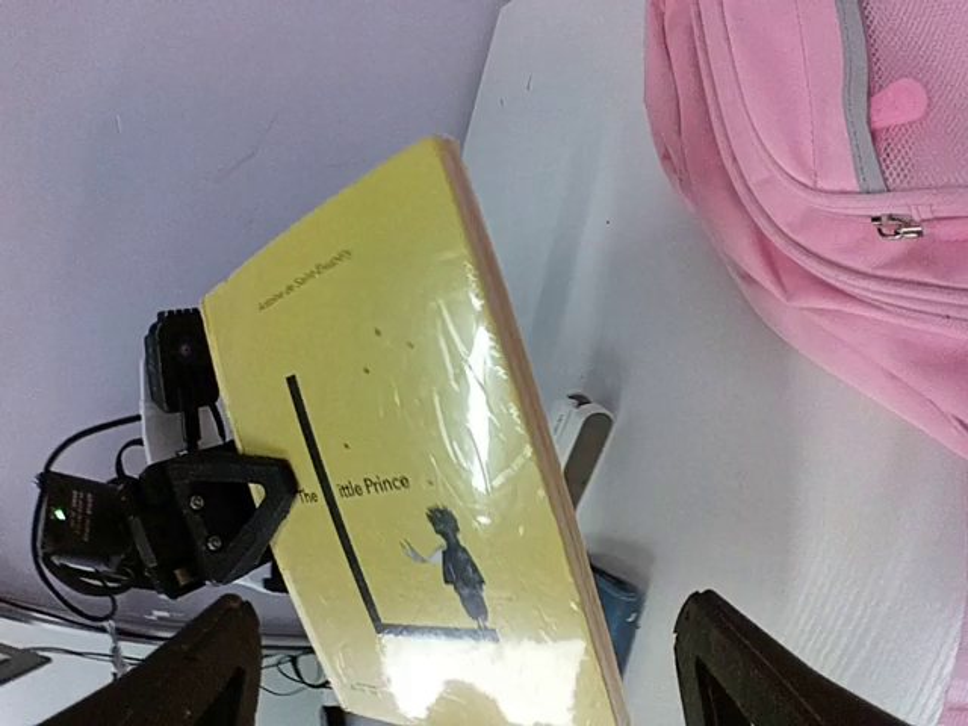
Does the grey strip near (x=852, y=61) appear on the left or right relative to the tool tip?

right

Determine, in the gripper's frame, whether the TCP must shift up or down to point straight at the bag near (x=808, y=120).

up

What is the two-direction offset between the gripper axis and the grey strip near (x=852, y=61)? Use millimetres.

122 mm to the right, 123 mm up

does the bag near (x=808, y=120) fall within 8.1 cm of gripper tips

no

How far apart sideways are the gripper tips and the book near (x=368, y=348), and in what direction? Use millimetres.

36 mm to the left

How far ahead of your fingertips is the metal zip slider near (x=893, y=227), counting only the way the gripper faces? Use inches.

2.6 in

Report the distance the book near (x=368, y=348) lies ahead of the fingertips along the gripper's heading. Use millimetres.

91 mm

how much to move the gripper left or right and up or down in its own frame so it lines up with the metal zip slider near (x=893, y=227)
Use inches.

5.0 in to the right, 2.8 in up

